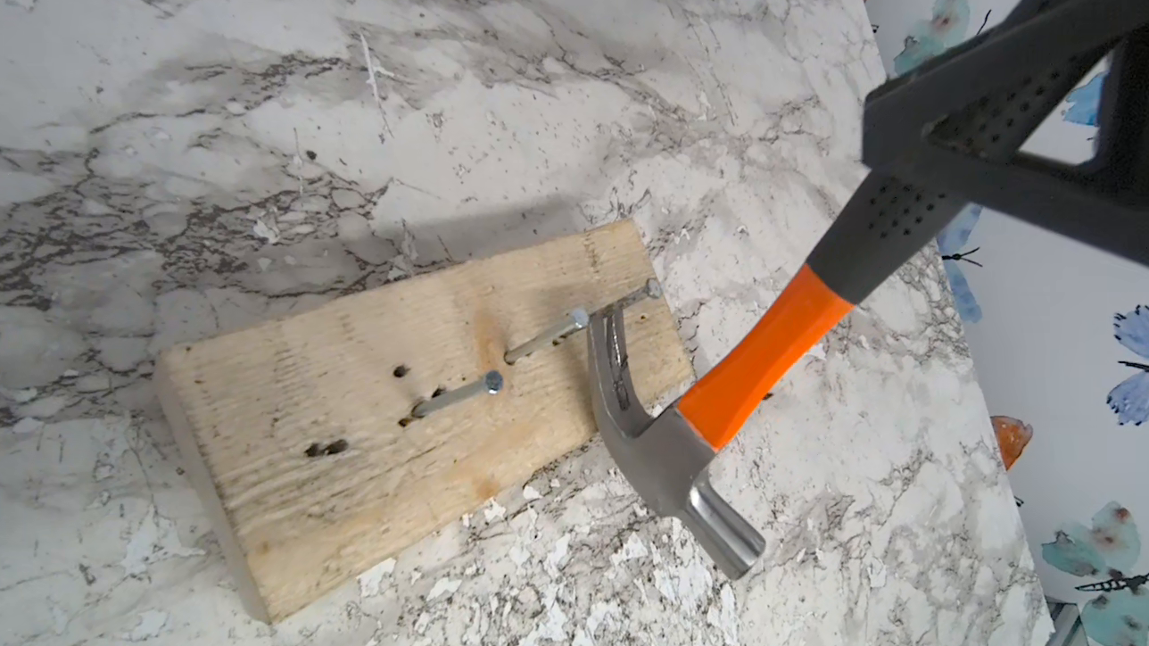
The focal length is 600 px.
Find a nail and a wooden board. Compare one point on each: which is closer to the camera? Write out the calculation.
Nail: pixel (572, 321), depth: about 25.1 cm
Wooden board: pixel (268, 392), depth: about 18.1 cm
Depths: 18.1 < 25.1
Answer: wooden board
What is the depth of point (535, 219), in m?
0.310
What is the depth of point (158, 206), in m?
0.207
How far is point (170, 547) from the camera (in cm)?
19.0
